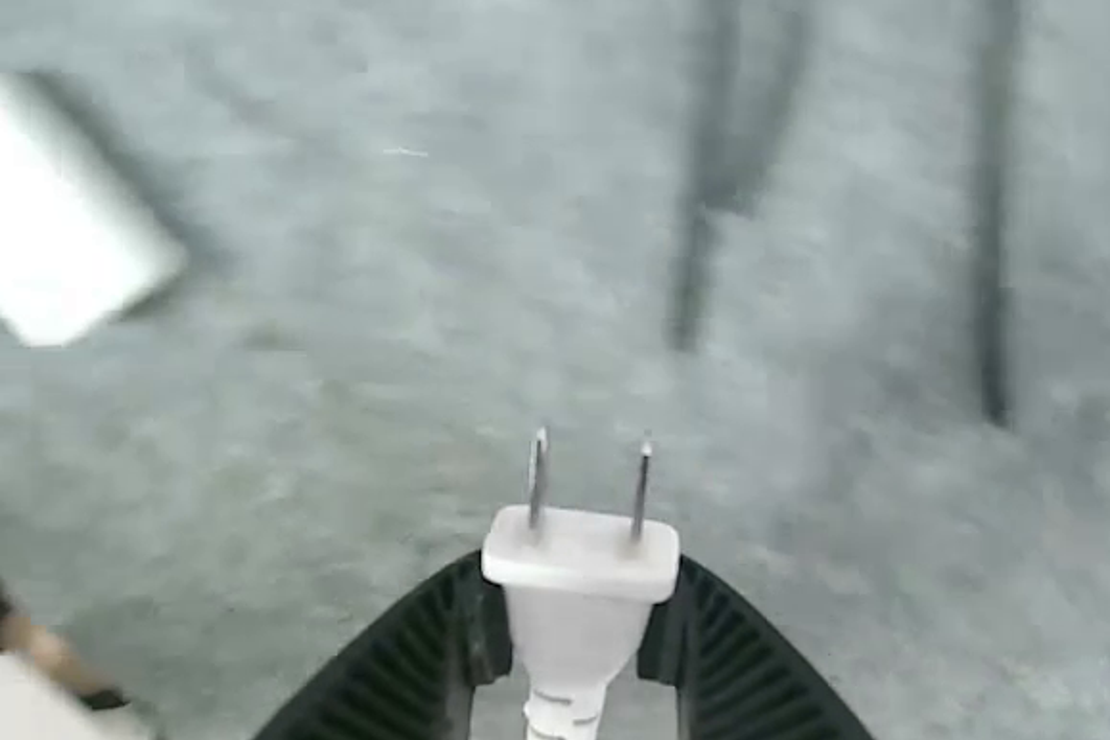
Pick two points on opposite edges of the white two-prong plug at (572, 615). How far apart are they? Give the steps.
Actual size ~ 2.4 cm
Opposite edges: (483, 572), (638, 647)
Apparent size = sqrt((638 - 483)**2 + (647 - 572)**2) = 172 px
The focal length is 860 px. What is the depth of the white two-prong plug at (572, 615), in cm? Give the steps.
Depth = focal length * actual size / apparent size = 860 * 2.4 / 172 = 12.0 cm
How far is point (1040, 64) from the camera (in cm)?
18.8
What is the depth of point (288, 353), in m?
0.209
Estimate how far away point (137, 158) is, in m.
0.190
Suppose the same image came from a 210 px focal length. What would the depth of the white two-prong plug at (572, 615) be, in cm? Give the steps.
Depth = focal length * actual size / apparent size = 210 * 2.4 / 172 = 2.9 cm
